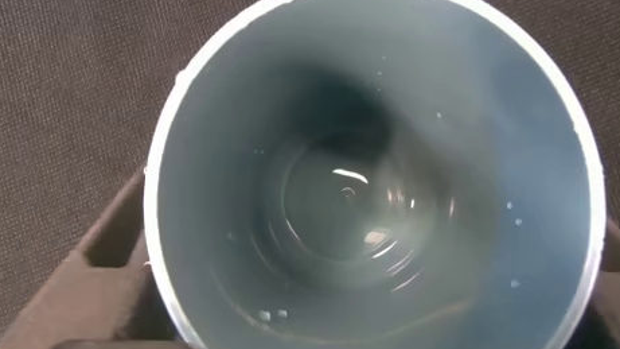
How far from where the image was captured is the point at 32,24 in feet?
0.58

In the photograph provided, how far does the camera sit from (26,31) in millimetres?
177

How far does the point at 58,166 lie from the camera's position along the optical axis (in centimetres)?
17.4

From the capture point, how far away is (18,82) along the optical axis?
0.578 feet

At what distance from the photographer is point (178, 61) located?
6.86 inches

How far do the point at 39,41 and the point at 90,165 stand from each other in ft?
0.18

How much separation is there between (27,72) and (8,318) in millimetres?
98

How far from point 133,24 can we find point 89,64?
2.4 centimetres

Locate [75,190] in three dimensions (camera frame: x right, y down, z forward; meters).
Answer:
(-0.093, 0.006, 0.174)

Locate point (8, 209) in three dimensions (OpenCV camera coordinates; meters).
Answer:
(-0.120, 0.014, 0.175)

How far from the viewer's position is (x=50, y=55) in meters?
0.18

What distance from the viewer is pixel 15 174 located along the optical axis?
6.89 inches

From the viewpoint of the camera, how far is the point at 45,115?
0.17 metres

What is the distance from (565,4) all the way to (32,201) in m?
0.23

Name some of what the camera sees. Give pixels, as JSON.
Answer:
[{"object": "little water", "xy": [351, 196]}]
